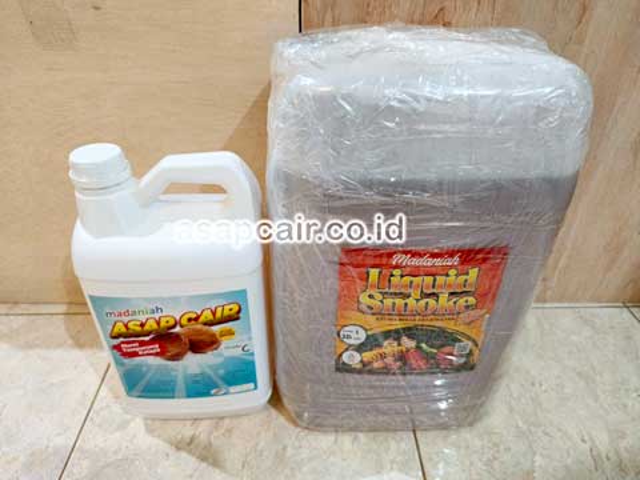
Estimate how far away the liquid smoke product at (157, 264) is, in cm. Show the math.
Endpoints: (169, 155), (169, 418)
True size: about 30.1 cm
Size in the image = 418 - 155 = 263 px
Focal length: about 430 px
Depth = focal length * true size / size in the image = 430 * 30.1 / 263 = 49.2 cm
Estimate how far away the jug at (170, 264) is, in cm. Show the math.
Endpoints: (170, 155), (170, 417)
True size: about 30.1 cm
Size in the image = 417 - 155 = 262 px
Depth = focal length * true size / size in the image = 430 * 30.1 / 262 = 49.4 cm
